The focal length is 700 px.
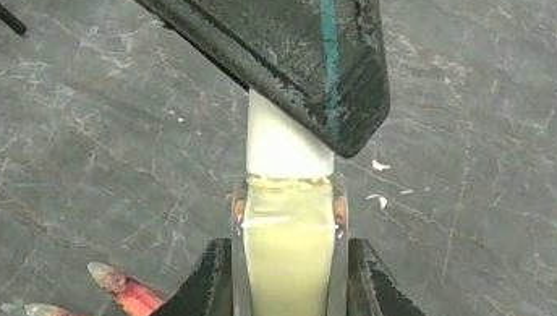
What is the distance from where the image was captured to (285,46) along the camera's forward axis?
0.115m

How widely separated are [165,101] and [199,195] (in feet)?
0.220

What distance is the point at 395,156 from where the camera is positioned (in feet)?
1.368

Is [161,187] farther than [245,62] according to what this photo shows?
Yes

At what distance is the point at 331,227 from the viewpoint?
11.7cm

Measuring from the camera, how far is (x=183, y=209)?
37.2 cm

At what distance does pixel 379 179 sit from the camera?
0.404 meters

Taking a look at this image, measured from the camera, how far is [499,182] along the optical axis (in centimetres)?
41.8

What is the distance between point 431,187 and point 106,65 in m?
0.205

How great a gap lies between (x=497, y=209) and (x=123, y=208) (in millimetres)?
213

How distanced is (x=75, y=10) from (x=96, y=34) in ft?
0.081

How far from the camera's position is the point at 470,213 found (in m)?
0.401

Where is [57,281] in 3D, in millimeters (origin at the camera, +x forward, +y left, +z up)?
(338, 105, -59)

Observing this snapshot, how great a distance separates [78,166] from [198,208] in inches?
2.68

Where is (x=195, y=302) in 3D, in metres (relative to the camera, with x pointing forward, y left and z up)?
(0.109, 0.013, -0.022)

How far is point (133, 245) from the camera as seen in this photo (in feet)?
1.166

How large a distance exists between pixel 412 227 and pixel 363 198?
32 mm

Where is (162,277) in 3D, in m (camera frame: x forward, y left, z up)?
(0.348, 0.057, -0.060)

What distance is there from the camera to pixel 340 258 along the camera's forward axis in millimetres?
119
